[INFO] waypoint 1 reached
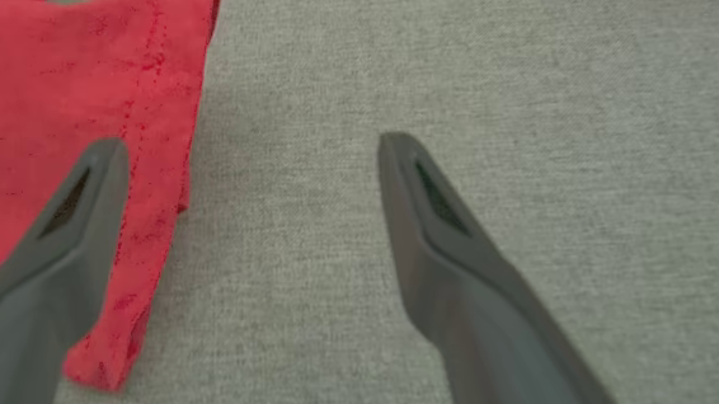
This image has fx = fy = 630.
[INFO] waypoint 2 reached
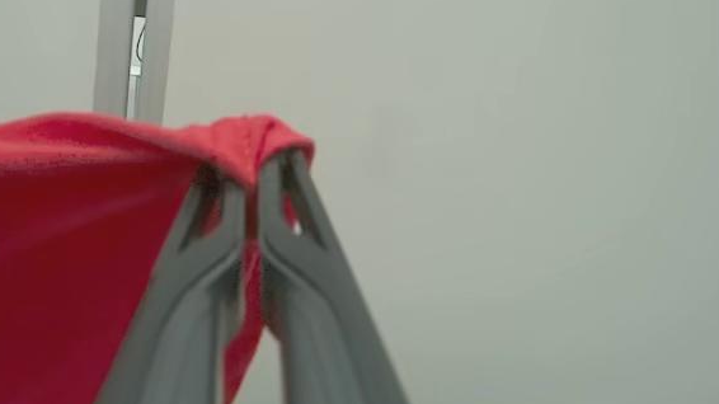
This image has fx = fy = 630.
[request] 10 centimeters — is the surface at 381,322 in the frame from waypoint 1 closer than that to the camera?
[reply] nope
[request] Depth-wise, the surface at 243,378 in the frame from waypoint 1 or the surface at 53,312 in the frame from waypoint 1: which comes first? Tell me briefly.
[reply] Closer: the surface at 53,312 in the frame from waypoint 1
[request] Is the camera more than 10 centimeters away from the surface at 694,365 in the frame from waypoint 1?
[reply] yep
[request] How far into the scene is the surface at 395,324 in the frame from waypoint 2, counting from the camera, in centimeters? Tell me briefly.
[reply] Approximately 76.0 centimeters.
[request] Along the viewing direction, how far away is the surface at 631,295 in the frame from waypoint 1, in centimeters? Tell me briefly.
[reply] 17.3 centimeters.
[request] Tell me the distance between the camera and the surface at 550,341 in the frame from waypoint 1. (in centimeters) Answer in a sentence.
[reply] The surface at 550,341 in the frame from waypoint 1 sits about 7.9 centimeters away.
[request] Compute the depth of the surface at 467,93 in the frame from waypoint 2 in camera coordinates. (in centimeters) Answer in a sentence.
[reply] The camera is 69.2 centimeters from the surface at 467,93 in the frame from waypoint 2.
